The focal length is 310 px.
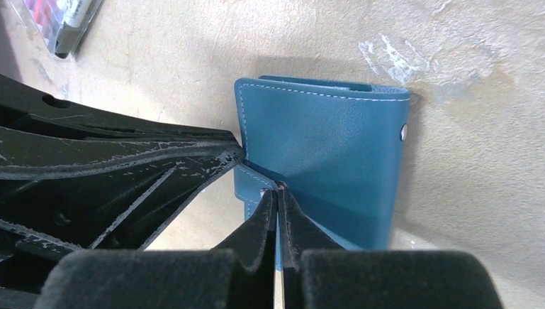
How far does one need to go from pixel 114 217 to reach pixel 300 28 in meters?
0.115

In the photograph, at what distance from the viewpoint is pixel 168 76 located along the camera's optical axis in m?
0.200

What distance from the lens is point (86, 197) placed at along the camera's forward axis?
123 mm

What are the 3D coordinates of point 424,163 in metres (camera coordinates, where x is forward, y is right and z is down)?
(0.124, 0.062, 0.003)

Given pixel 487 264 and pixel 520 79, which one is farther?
pixel 487 264

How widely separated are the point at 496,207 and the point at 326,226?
69 millimetres

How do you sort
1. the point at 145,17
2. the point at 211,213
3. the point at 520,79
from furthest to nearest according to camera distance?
the point at 211,213, the point at 145,17, the point at 520,79

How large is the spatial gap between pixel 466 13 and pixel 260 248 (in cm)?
10.0

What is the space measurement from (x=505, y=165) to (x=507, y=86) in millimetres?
28

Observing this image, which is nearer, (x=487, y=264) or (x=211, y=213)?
(x=487, y=264)

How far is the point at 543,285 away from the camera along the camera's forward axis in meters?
0.112

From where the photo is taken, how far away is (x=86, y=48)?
9.75 inches

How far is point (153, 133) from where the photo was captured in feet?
0.444

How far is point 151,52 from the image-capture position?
20.3 cm

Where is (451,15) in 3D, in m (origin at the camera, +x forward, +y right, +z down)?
(0.103, 0.061, -0.047)

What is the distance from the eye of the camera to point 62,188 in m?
0.115

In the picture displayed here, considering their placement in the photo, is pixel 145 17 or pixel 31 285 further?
pixel 145 17

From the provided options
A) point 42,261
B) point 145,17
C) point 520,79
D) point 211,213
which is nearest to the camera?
point 520,79

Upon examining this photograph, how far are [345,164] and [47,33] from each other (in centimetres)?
25.3

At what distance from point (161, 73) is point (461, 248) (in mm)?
195

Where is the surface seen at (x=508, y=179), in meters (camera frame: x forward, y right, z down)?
(0.108, 0.086, 0.009)

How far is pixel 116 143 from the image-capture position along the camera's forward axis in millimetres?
121

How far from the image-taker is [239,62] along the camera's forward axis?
16.3 centimetres
